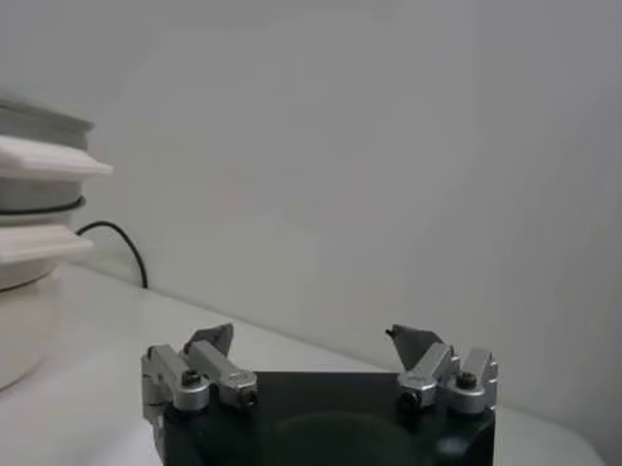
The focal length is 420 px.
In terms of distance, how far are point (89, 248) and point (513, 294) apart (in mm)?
439

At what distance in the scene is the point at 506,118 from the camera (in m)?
0.476

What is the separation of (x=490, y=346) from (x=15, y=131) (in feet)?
1.648

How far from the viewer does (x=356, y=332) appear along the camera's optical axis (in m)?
0.537

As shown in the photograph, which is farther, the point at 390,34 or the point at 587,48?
the point at 390,34

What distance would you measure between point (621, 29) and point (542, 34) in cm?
7.0

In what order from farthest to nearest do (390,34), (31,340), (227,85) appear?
1. (227,85)
2. (390,34)
3. (31,340)

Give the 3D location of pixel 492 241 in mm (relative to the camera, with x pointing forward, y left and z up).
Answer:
(488, -206, -10)

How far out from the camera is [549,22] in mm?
456

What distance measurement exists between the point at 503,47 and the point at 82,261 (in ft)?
2.125

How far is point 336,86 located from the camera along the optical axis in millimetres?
536

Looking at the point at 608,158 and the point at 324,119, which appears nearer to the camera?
the point at 608,158

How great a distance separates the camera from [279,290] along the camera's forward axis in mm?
561

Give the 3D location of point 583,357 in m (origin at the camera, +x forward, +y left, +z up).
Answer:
(0.469, -0.299, -0.137)

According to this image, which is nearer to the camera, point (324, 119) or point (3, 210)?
point (3, 210)

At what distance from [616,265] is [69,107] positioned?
75.1 centimetres

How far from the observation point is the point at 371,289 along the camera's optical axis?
0.529m

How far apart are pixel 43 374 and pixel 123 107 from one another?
40.2cm

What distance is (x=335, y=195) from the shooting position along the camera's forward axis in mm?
537

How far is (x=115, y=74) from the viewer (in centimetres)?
60.4

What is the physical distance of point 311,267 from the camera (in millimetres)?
549

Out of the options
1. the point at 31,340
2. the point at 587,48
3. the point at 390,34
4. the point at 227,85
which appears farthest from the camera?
the point at 227,85

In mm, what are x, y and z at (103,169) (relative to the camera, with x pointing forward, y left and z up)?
(299, 151, 46)
